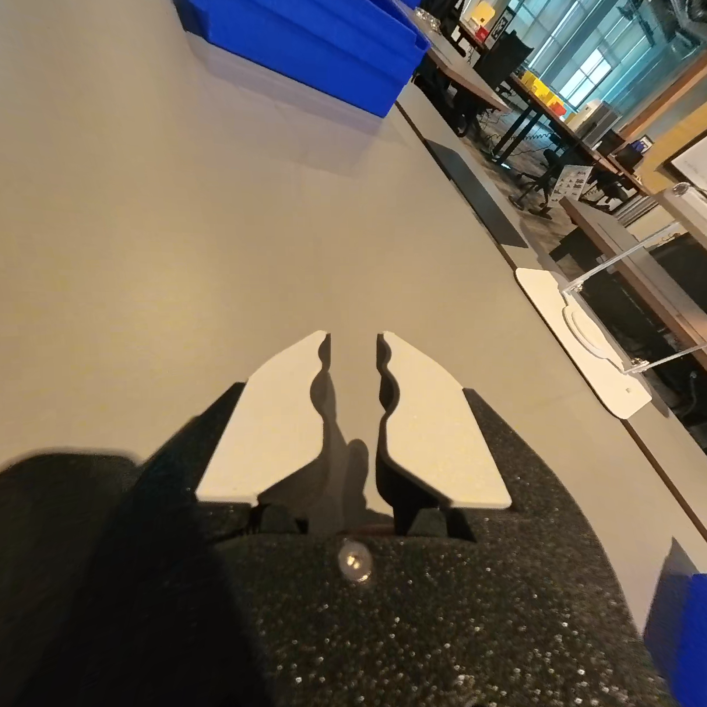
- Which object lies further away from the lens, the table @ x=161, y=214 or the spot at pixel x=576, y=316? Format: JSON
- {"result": "spot at pixel x=576, y=316"}
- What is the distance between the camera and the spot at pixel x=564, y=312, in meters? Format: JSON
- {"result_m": 0.409}
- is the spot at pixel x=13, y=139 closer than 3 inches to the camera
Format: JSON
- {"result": false}
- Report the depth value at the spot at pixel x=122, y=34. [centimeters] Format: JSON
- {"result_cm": 26.5}
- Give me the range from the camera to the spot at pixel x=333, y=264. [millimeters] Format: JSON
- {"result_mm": 245}
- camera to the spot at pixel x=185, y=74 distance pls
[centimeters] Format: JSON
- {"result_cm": 28.0}
